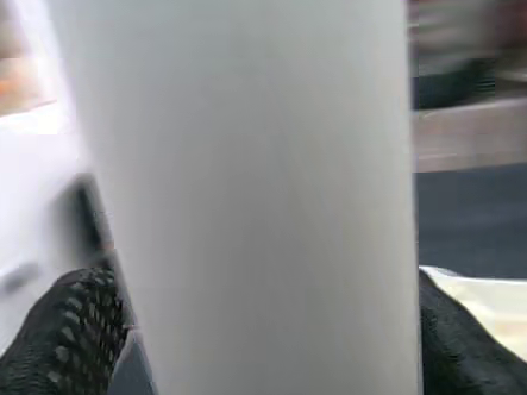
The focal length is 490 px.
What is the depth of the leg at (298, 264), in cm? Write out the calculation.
Real size ≈ 3.5 cm
Opposite edges: (122, 271), (417, 260)
Size in the image = √((417 − 122)² + (271 − 260)²) = 295 px
Depth = focal length × real size / size in the image = 490 × 3.5 / 295 = 5.8 cm
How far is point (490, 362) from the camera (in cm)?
6.1
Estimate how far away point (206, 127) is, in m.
0.06
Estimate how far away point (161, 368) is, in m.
0.06
